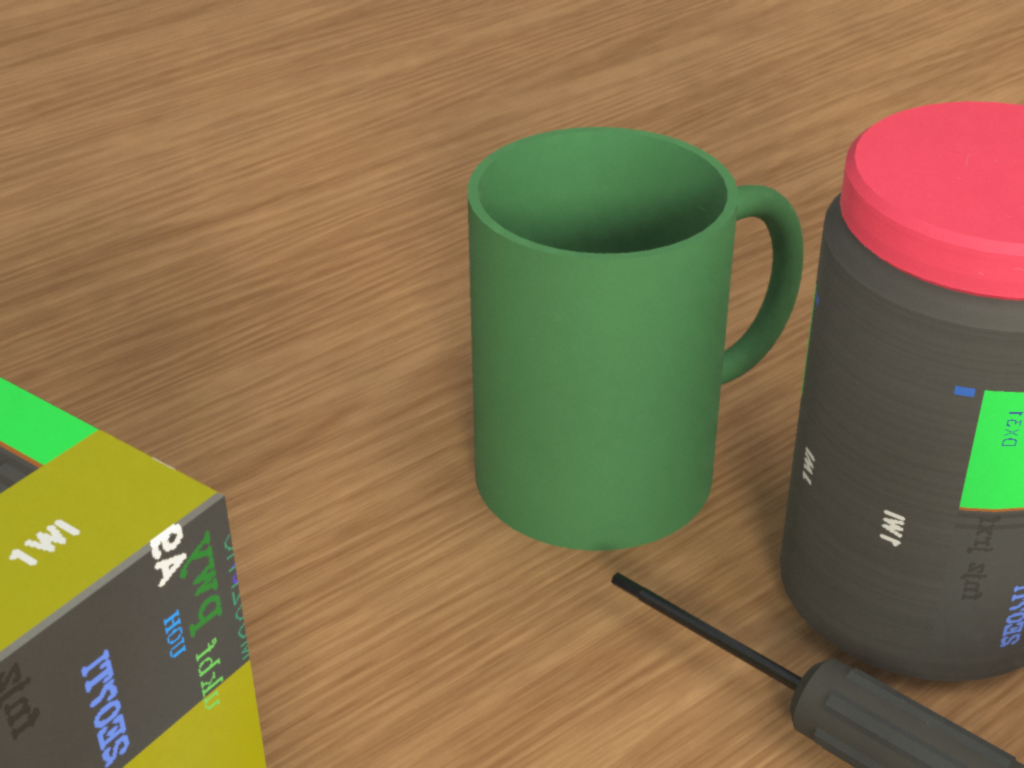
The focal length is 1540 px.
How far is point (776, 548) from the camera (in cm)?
47.0
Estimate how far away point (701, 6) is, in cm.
80.8
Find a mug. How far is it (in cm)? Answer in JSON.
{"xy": [609, 329], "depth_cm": 42.2}
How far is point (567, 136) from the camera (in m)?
0.468
